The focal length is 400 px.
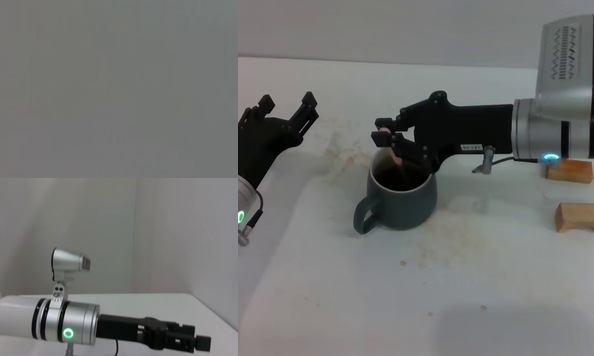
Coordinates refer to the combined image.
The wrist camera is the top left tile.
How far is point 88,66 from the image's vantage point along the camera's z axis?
392 mm

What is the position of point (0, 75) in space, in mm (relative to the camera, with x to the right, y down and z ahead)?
(-114, -13, 380)

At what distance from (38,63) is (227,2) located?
192mm

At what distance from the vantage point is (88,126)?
40.5cm

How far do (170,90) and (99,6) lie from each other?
110mm

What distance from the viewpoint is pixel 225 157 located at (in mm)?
434

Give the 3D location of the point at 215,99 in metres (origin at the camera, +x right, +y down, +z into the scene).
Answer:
(0.097, 0.010, 0.420)

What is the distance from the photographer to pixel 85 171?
414 millimetres

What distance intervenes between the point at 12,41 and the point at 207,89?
0.198m

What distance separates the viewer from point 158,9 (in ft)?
1.277

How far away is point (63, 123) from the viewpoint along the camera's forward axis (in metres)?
0.401

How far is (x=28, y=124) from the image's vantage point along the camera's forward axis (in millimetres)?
396

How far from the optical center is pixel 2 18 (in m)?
0.368

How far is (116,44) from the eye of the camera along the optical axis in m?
0.391

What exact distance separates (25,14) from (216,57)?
0.193 metres

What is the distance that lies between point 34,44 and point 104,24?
0.069 metres

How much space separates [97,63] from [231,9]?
0.140 meters

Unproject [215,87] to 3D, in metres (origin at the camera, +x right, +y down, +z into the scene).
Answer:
(0.096, -0.002, 0.417)
